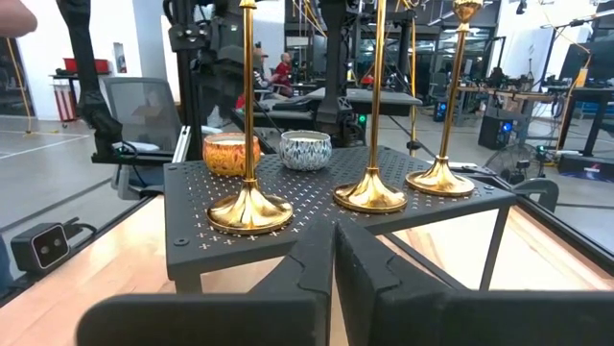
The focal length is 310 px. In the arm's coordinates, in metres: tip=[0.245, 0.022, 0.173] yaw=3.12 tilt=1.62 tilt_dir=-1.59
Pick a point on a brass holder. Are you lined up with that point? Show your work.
Brass holder: pixel (250, 212)
Spot straight below the gripper: below the image
Error right in the image ≈ -0.048 m
Error up in the image ≈ 0.109 m
Image right, in the arm's axes = (cos(yaw), sin(yaw)) = (cos(3.12), sin(3.12)) = (-1.000, 0.022)
Image up, in the arm's axes = (-sin(yaw), cos(yaw)) = (-0.022, -1.000)
Move = error right × image right + error up × image up = -0.048 × (-1.000, 0.022) + 0.109 × (-0.022, -1.000) = (0.046, -0.110) m
New position = tip + move = (0.245, 0.022) + (0.046, -0.110) = (0.291, -0.088) m
Distance to move = √(0.046² + (-0.110)²) = 0.119 m
Lined up (within 0.02 m)? 0.119 ≥ 0.02, so no
